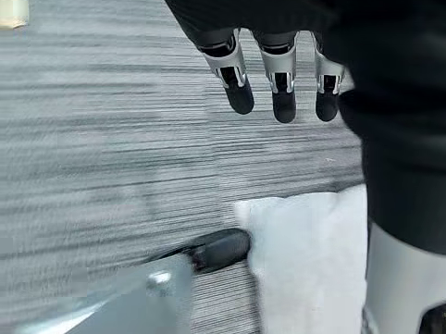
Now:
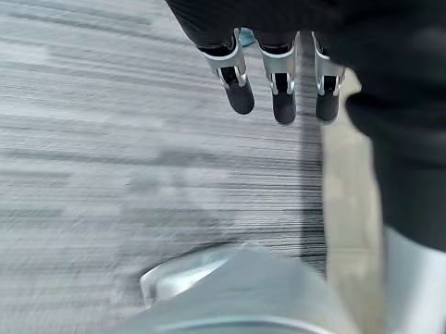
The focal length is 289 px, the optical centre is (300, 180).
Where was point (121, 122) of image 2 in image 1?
hidden
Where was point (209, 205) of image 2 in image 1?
hidden
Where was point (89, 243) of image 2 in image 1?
[183, 143]
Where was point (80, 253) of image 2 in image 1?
[177, 152]
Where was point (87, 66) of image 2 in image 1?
out of view
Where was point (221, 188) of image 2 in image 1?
hidden
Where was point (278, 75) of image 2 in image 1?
on the gripper
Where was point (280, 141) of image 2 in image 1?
hidden
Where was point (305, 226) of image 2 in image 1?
hidden
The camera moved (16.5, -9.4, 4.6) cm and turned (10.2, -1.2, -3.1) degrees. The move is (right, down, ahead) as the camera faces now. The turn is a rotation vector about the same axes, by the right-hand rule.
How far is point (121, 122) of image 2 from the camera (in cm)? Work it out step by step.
Same point in image 1: hidden, so can't triangulate
Estimated depth ≈ 59.1 cm
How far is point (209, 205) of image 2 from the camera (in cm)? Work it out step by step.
Same point in image 1: hidden, so can't triangulate
Estimated depth ≈ 59.5 cm
